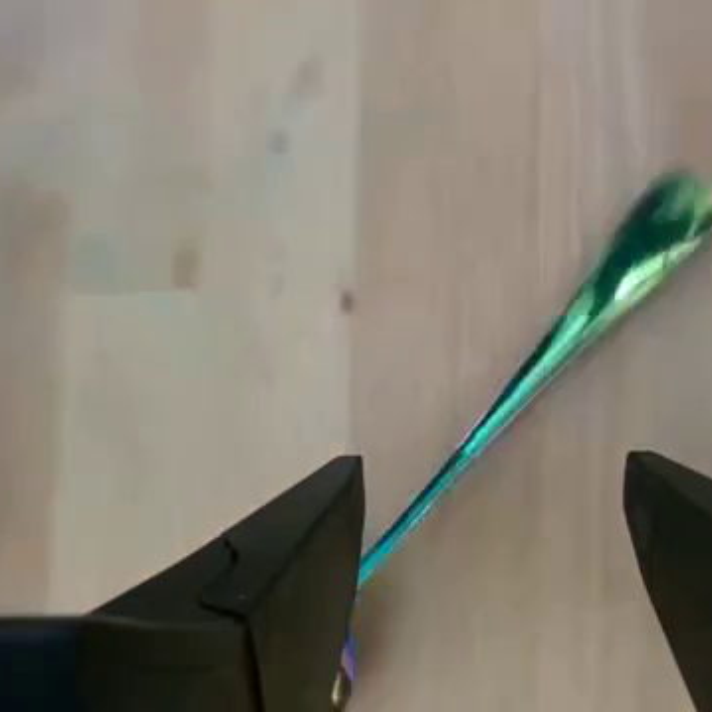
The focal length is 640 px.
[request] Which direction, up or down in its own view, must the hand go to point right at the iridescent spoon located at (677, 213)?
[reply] Up
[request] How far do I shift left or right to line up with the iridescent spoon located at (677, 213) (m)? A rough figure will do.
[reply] Right by 0.05 m
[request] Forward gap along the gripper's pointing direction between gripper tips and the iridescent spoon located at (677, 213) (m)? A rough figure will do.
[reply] 0.05 m
